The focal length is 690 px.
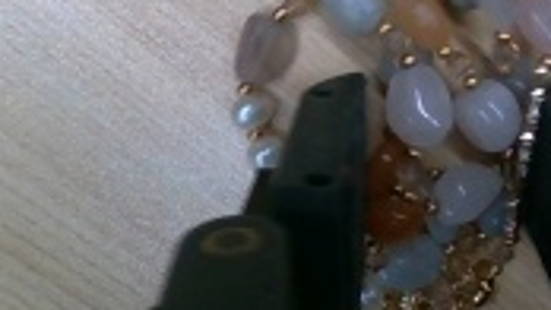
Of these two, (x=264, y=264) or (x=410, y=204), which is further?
(x=410, y=204)

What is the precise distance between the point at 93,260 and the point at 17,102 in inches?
1.10

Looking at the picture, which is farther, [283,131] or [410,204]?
[283,131]

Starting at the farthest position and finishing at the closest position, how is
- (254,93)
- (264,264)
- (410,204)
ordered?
(254,93) → (410,204) → (264,264)

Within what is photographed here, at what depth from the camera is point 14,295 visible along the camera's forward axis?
0.405 feet

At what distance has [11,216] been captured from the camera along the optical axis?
0.394 ft

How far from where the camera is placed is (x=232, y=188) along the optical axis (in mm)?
113

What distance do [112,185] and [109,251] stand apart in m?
0.01

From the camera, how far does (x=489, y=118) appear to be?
0.08m

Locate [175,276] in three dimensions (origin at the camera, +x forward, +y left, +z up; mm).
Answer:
(67, 9, -11)

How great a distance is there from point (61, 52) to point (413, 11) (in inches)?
2.25

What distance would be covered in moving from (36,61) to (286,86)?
0.04m

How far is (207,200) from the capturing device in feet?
0.38

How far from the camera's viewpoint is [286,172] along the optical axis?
0.07 metres

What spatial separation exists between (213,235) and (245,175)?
0.04 metres

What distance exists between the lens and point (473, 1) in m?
0.08

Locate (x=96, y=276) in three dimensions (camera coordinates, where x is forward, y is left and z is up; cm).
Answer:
(12.0, 2.8, -2.0)

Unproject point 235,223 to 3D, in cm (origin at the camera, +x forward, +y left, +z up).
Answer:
(7.4, 0.4, -0.7)

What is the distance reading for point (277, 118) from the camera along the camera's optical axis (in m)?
0.11

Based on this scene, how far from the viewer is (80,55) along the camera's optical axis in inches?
4.41

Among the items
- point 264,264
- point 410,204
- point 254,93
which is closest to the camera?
point 264,264

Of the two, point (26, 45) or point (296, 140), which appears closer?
point (296, 140)

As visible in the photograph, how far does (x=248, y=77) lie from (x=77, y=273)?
0.04m
